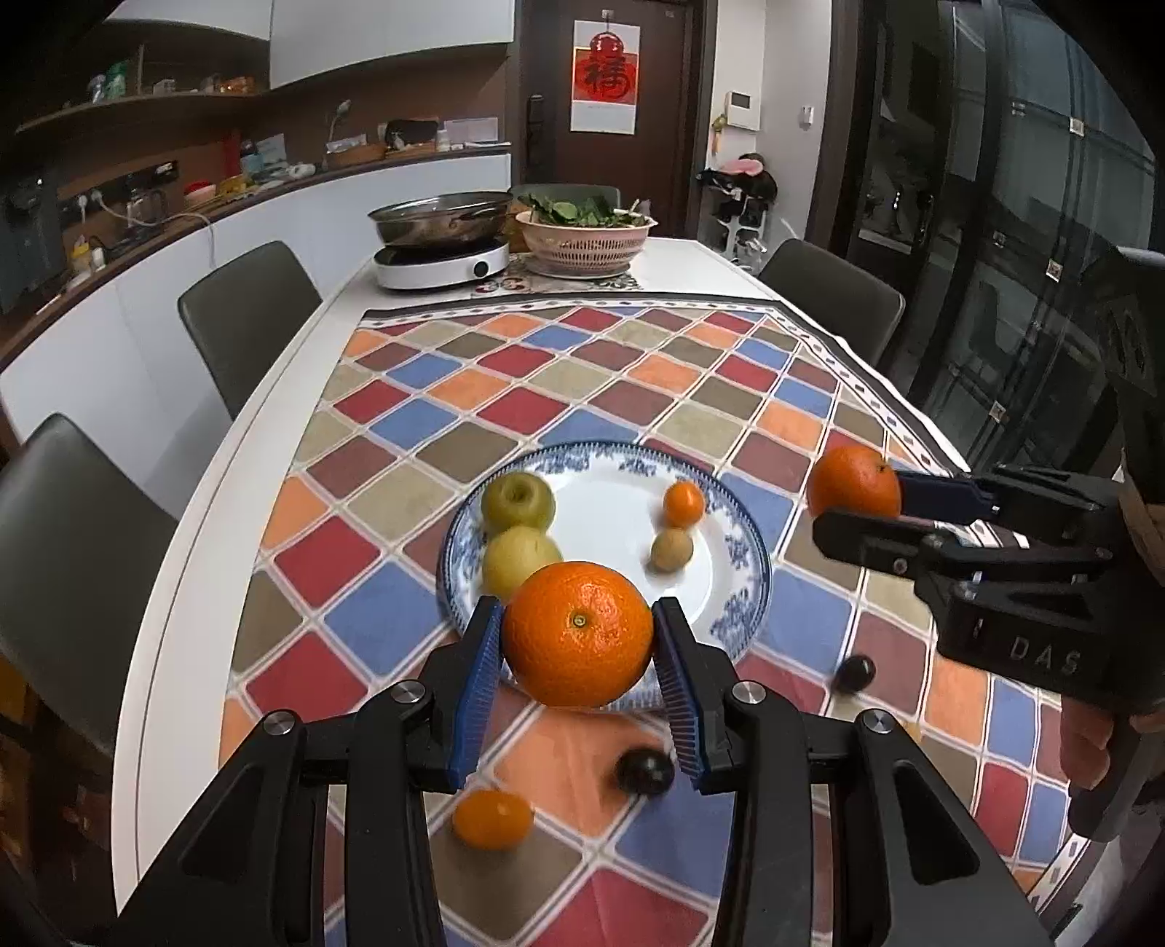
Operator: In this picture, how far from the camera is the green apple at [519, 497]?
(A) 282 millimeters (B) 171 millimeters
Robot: (A) 282 millimeters
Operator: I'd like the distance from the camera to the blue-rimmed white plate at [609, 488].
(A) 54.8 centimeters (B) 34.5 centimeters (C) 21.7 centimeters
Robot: (B) 34.5 centimeters
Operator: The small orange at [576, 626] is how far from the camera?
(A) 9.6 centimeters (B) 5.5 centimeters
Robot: (A) 9.6 centimeters
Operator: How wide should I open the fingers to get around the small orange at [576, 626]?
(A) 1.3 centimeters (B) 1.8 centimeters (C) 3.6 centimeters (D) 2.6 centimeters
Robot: (C) 3.6 centimeters
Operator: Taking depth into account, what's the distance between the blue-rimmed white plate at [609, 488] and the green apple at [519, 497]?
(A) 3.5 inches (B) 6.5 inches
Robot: (A) 3.5 inches
